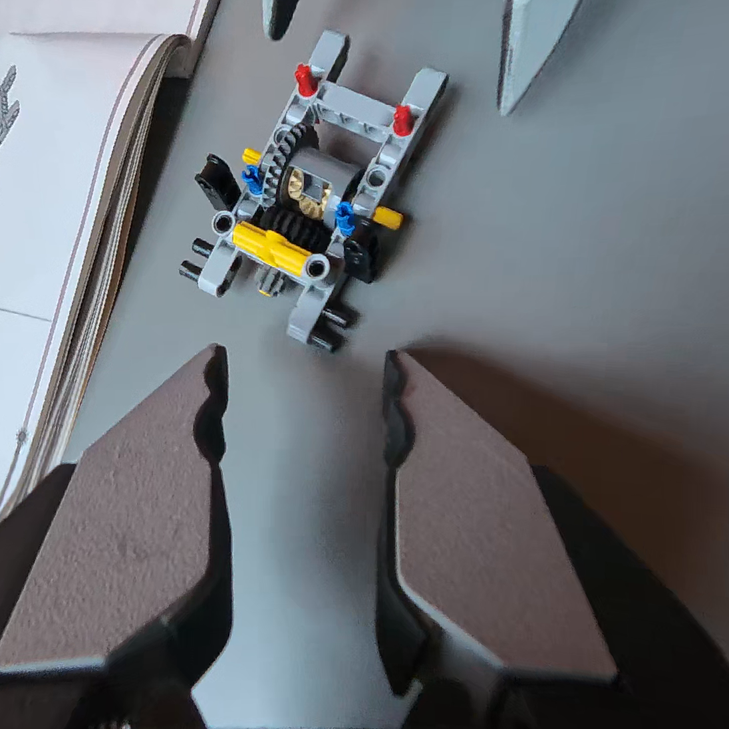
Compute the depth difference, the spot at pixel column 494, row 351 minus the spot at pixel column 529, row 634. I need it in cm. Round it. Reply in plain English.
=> With the spot at pixel column 529, row 634 set to zero depth, the spot at pixel column 494, row 351 sits at 9cm.
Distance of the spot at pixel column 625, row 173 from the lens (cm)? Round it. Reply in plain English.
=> Measured from the camera, the spot at pixel column 625, row 173 is 16cm away.
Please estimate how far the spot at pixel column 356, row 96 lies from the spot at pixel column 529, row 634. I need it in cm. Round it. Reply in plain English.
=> The distance separating the spot at pixel column 356, row 96 and the spot at pixel column 529, row 634 is roughly 15cm.
